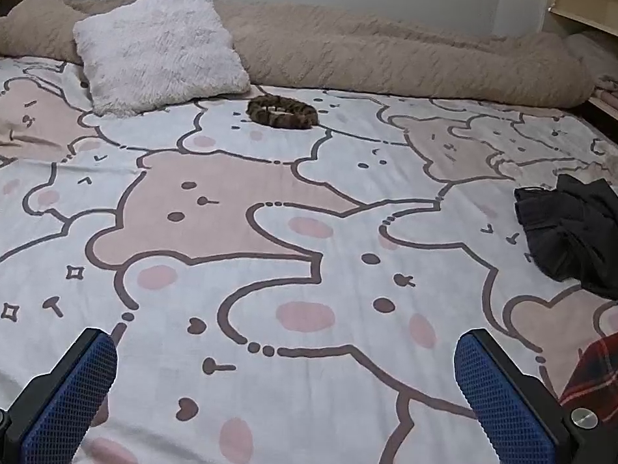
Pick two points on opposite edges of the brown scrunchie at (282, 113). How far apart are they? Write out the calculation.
Actual span ≈ 16.1 cm
Opposite edges: (248, 106), (318, 120)
Apparent span = √((318 − 248)² + (120 − 106)²) = 71 px
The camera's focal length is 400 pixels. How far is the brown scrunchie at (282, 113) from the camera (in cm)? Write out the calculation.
Depth = focal length × actual span ÷ apparent span = 400 × 16.1 ÷ 71 = 90.7 cm
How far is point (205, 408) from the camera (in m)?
0.315
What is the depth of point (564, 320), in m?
0.417
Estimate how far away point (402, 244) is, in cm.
53.8
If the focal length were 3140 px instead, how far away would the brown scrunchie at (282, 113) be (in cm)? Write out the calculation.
Depth = focal length × actual span ÷ apparent span = 3140 × 16.1 ÷ 71 = 712.0 cm
